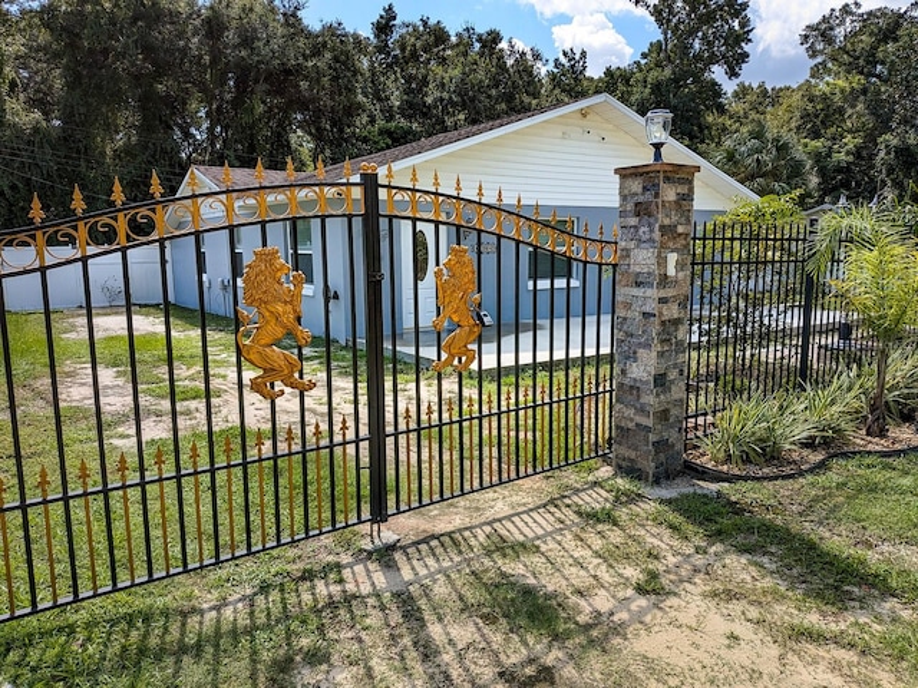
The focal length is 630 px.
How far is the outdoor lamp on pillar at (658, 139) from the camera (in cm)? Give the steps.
Edge pixels: (658, 109), (658, 162)
Physical span ≈ 40.2 cm
Span in pixels = 162 − 109 = 53 px
Distance = focal length × physical span / span in pixels = 630 × 40.2 / 53 = 477.8 cm
